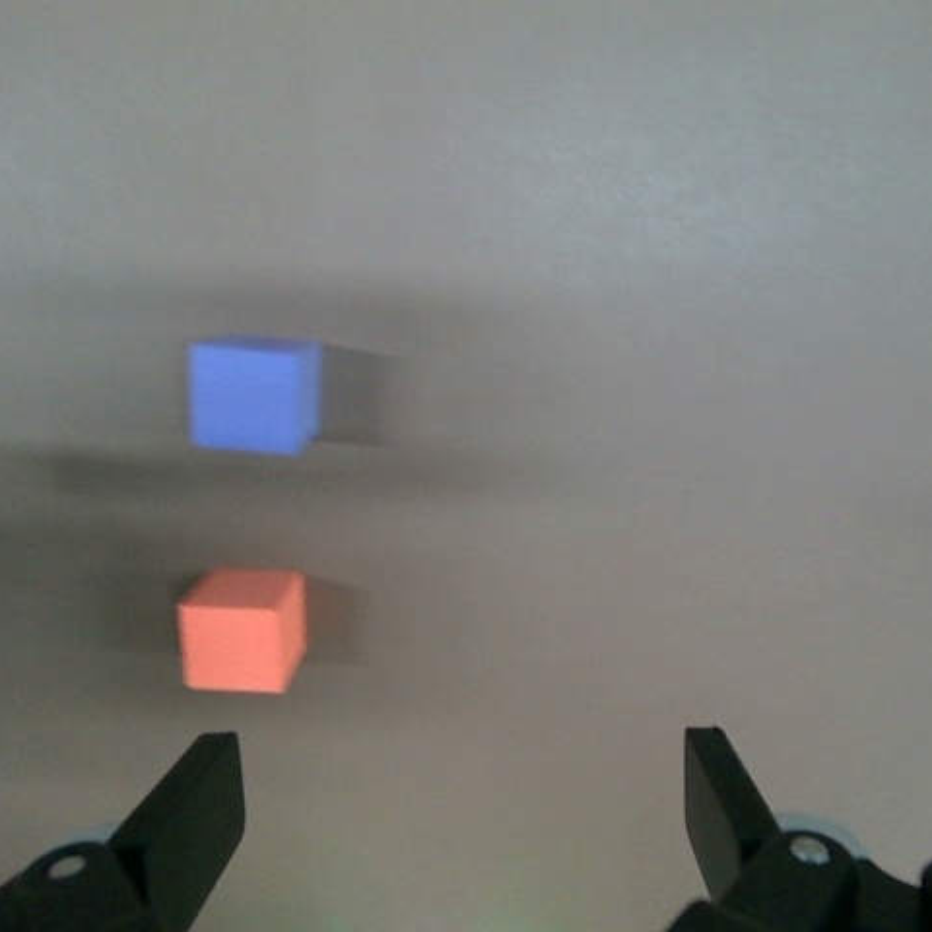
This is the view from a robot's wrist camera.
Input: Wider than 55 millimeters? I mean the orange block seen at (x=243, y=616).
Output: yes
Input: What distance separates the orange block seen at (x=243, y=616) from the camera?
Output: 477 millimeters
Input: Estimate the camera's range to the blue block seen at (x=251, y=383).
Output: 432 millimeters
